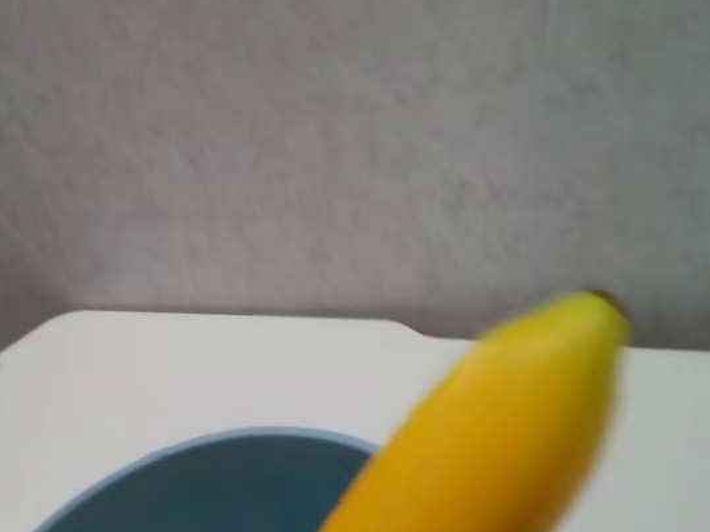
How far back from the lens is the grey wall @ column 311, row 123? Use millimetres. about 613 millimetres
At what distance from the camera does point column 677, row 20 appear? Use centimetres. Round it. about 46 centimetres
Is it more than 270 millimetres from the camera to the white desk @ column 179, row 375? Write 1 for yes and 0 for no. 1
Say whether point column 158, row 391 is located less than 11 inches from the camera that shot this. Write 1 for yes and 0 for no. 0
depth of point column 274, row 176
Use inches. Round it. about 26 inches
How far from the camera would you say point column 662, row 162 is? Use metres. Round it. about 0.50 metres
